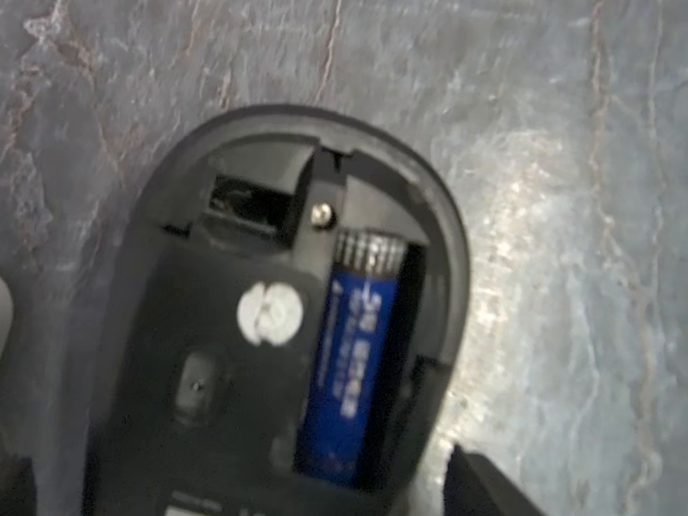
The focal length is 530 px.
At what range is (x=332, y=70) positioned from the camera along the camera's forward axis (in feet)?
0.403

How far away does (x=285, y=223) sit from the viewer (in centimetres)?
9.5

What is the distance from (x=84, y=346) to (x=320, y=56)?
0.082 metres

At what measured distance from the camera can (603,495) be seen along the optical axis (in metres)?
0.131

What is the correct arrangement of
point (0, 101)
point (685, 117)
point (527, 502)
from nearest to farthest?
point (527, 502), point (0, 101), point (685, 117)

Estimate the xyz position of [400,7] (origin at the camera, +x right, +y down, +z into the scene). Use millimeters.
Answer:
(13, -55, 125)

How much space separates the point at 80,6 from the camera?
0.370ft

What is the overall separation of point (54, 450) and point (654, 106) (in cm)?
15.1

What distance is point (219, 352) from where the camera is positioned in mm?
92

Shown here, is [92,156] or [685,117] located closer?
[92,156]

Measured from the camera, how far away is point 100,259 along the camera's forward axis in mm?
114

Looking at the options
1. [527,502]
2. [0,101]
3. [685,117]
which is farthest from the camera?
[685,117]

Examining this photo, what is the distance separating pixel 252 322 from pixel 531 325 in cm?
6.6

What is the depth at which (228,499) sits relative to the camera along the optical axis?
3.76 inches

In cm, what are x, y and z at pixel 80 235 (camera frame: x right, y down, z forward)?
(-6.0, -0.4, 11.3)

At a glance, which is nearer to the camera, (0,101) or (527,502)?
(527,502)

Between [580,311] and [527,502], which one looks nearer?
[527,502]

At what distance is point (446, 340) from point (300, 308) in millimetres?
26

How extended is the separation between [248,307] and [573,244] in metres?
0.076

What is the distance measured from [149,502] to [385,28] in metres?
0.105

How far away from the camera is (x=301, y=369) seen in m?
0.095

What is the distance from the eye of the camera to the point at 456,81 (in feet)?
0.417

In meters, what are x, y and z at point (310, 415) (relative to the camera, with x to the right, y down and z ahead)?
(-0.007, 0.025, 0.099)
